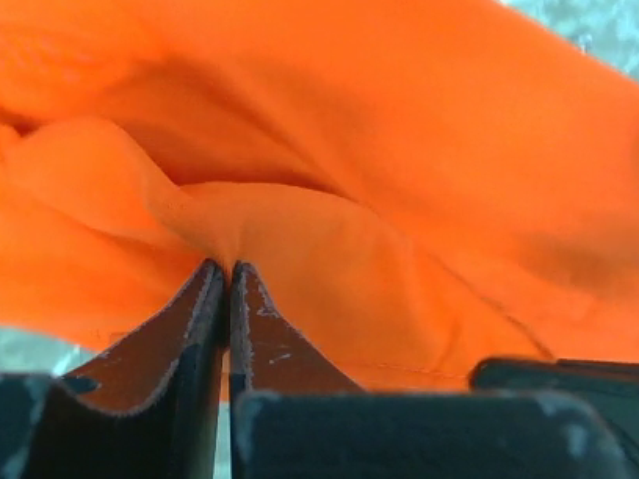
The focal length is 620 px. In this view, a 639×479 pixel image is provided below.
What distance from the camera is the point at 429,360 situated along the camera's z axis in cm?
27.9

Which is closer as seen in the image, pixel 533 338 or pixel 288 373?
pixel 288 373

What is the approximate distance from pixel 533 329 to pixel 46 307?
23.0cm

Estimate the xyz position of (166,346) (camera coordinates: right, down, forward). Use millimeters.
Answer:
(-23, 16, 90)

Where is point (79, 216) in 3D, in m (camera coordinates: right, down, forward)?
(-0.087, -0.008, 0.214)

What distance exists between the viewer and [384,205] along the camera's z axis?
10.63 inches

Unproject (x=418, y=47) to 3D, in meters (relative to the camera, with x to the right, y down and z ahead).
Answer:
(0.040, -0.079, 0.253)

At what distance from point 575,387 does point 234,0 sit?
0.561 ft

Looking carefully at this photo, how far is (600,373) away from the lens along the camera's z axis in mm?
190

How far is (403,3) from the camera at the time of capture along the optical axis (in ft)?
0.80

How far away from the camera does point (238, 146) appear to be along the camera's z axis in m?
0.24

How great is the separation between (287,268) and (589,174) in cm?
15.7

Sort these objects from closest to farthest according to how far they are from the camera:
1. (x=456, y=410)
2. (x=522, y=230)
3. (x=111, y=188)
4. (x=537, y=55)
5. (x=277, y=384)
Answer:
(x=456, y=410), (x=277, y=384), (x=111, y=188), (x=537, y=55), (x=522, y=230)

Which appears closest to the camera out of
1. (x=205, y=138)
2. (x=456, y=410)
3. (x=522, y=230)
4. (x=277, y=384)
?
(x=456, y=410)

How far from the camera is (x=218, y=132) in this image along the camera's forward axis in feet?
0.77

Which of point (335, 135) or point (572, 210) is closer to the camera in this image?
point (335, 135)

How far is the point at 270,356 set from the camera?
88 millimetres

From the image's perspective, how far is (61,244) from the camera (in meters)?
0.22

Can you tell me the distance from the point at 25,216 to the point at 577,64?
0.24m

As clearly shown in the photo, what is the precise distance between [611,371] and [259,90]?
150mm

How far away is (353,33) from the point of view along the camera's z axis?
0.791 feet

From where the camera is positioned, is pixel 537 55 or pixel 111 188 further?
pixel 537 55

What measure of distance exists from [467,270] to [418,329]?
0.04 metres
